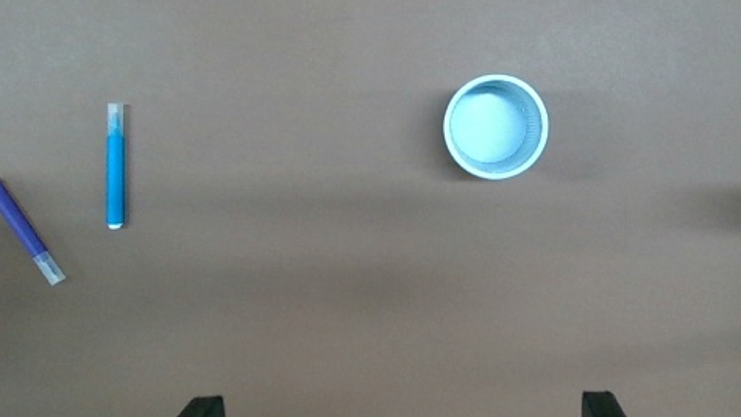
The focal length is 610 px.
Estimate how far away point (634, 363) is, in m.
0.638
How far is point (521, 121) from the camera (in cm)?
59.8
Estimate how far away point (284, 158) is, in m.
0.627
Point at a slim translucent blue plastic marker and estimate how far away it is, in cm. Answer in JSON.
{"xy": [117, 127], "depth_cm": 62.5}
